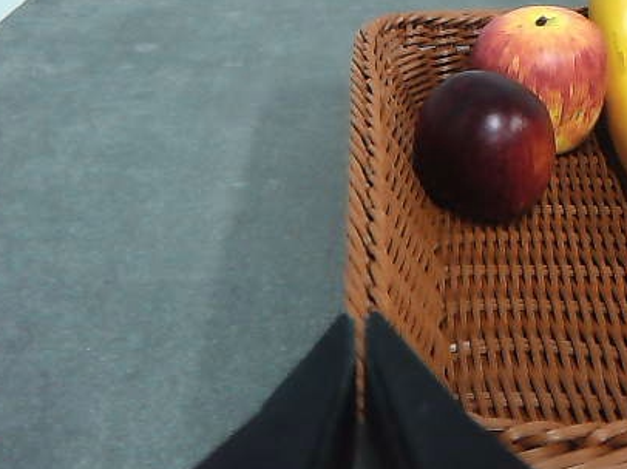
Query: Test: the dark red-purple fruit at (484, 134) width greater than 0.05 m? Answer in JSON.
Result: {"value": true}
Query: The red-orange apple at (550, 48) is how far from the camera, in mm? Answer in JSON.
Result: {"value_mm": 333}
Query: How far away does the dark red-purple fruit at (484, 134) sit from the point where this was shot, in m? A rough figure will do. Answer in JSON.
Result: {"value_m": 0.29}
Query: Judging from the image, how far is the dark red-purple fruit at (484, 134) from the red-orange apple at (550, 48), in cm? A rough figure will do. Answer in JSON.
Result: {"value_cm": 7}
